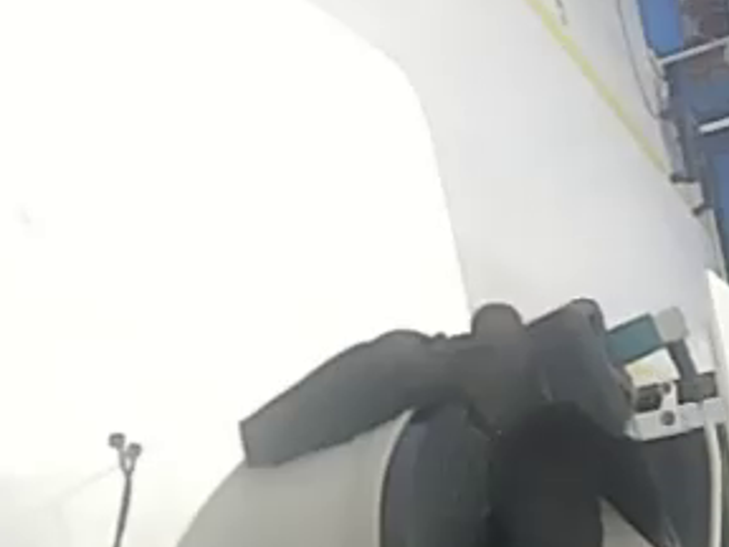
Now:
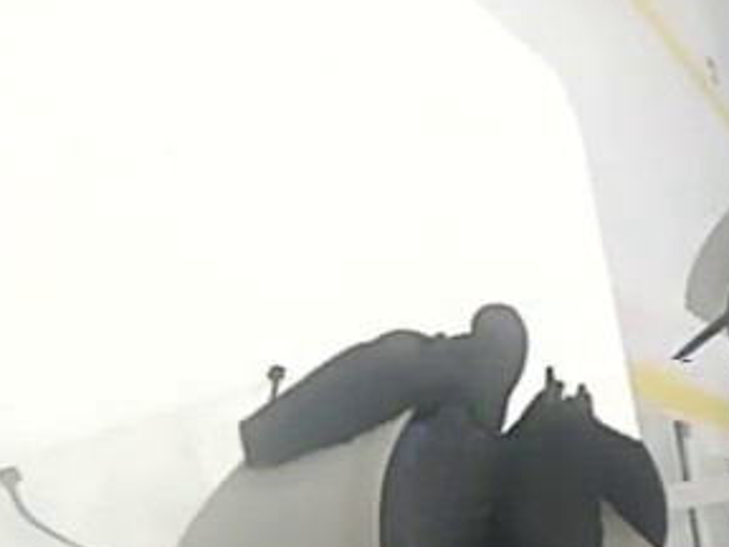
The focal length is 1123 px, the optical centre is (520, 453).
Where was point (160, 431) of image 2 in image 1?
[16, 503]
